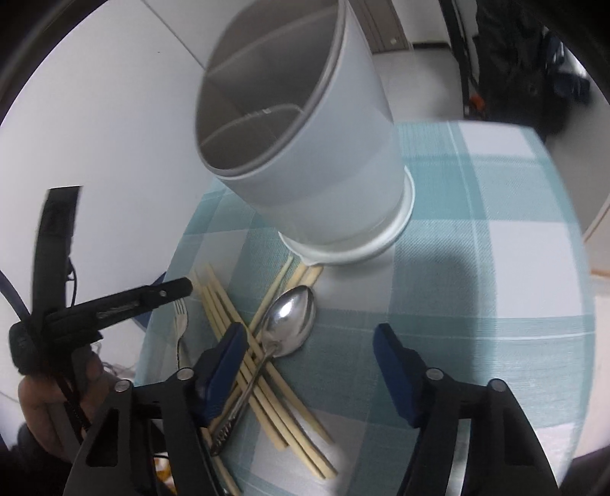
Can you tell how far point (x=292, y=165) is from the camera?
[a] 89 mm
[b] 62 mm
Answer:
[a] 89 mm
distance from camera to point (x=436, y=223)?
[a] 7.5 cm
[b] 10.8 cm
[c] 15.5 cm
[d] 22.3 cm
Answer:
[c] 15.5 cm
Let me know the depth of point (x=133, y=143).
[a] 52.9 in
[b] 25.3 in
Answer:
[b] 25.3 in
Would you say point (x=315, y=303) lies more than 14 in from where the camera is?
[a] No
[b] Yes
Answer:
[a] No
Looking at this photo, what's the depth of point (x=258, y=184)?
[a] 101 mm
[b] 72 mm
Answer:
[a] 101 mm
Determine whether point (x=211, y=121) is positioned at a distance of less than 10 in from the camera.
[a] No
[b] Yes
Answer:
[b] Yes
